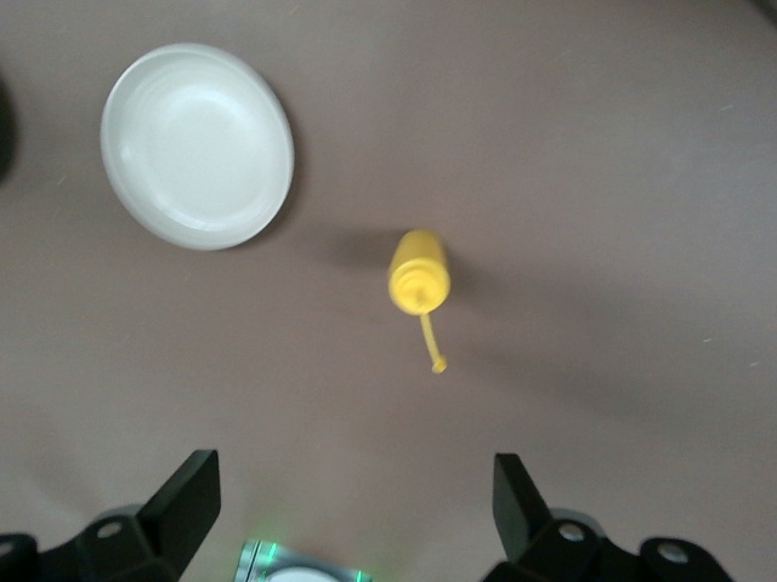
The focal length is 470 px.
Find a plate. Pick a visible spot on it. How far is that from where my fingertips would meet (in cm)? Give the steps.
Where the fingertips would meet: pixel (360, 463), depth ≈ 16.4 cm
Plate: pixel (198, 146), depth ≈ 50.3 cm
Forward = object depth − fingertip depth = 50.3 − 16.4 = 33.9 cm
Right of the fingertips ≈ -19.7 cm
Down from the fingertips ≈ -21.8 cm
Total distance = √(forward² + right² + down²) = √(33.9² + (-19.7)² + (-21.8)²) = 44.9 cm
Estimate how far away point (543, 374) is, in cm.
56.0
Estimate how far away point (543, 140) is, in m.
0.47
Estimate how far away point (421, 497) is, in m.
0.64
